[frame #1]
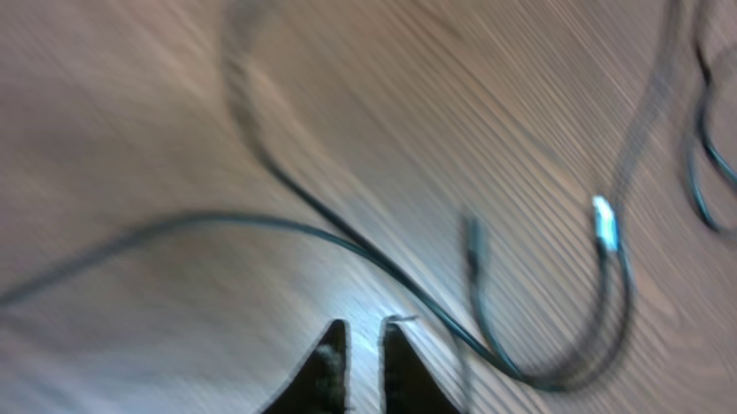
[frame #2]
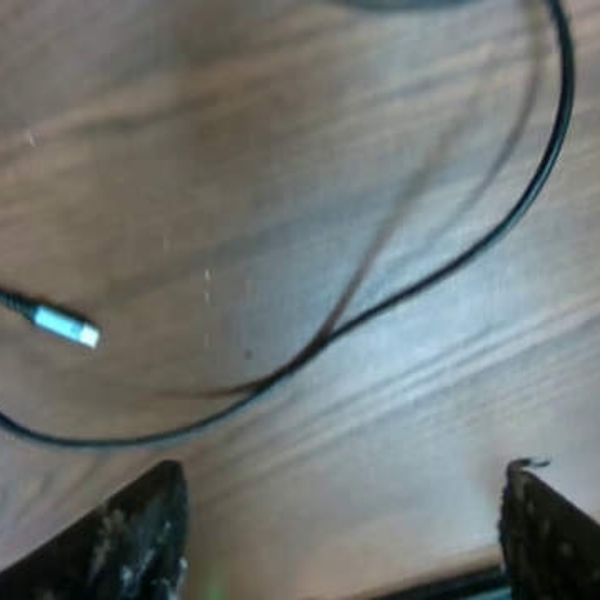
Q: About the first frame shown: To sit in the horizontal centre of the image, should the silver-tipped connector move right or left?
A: left
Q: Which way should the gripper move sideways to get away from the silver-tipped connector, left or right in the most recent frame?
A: right
